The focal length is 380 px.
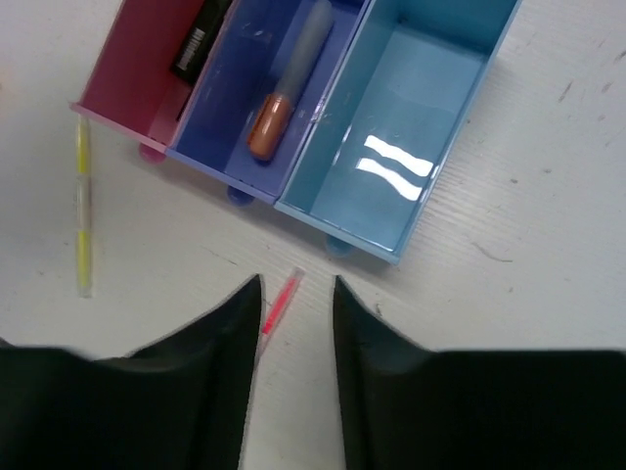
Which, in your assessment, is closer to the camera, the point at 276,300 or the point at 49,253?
the point at 276,300

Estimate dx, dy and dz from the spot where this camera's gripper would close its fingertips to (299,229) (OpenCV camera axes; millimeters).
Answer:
(-4, -25, 136)

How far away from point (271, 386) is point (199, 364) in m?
0.233

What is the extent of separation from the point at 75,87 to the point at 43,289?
17.5 cm

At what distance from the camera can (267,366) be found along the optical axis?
0.937ft

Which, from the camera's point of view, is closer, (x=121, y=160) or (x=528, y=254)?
(x=528, y=254)

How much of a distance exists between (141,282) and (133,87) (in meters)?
0.148

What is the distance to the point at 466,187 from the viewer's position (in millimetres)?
265

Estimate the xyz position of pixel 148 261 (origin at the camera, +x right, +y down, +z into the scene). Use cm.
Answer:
(-13.3, 1.7, 30.6)

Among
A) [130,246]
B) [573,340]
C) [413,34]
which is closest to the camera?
[573,340]

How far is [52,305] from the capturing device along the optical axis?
32.1 cm

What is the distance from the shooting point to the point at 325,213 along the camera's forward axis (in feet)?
0.917

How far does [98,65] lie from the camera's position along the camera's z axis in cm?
24.0

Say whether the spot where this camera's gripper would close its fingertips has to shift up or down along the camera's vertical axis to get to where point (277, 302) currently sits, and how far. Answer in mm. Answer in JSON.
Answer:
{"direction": "down", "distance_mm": 29}

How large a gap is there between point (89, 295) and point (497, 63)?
0.360 metres

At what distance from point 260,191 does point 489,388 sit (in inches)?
7.60

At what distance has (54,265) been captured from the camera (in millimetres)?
322

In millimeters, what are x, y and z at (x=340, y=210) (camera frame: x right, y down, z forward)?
(20, -22, 277)

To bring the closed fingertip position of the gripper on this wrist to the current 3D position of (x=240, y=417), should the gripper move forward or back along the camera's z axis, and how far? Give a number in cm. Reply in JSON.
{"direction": "back", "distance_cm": 5.0}

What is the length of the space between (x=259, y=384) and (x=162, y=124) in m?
0.216

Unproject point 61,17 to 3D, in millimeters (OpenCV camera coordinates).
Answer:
(-220, -195, 330)

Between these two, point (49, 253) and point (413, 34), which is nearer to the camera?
point (413, 34)

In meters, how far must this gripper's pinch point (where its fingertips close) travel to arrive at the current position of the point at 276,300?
0.140

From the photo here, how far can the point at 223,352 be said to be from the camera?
81 millimetres

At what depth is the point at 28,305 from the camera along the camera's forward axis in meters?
0.325

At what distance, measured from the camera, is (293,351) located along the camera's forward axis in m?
0.282

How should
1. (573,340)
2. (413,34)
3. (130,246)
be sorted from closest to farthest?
1. (573,340)
2. (413,34)
3. (130,246)
